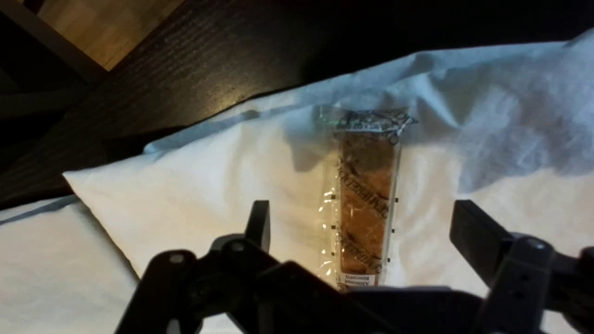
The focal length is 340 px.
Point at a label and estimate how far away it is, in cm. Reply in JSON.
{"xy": [351, 279], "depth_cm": 20.4}
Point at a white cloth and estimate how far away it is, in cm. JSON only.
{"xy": [498, 144], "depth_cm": 16.7}
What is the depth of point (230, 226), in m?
0.218
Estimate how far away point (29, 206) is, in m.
0.241
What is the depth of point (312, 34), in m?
0.178
